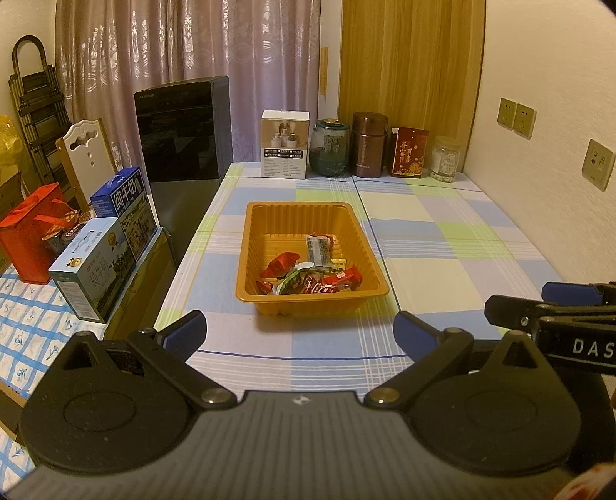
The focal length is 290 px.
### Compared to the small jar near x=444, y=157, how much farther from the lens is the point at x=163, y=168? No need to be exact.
about 0.18 meters

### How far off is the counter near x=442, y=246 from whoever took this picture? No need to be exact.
about 0.58 meters

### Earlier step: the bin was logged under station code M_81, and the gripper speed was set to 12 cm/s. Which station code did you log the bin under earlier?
The bin was logged under station code M_81.

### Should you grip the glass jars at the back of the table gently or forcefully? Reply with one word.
Gently

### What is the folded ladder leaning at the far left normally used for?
It is used for climbing up to reach high places.

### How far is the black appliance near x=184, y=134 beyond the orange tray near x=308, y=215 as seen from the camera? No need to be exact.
about 0.34 meters

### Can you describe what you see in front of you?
An orange plastic bin holding some small packets sits on a checked tabletop, with jars and boxes along the back, a curtain behind them and more boxes off to the left.

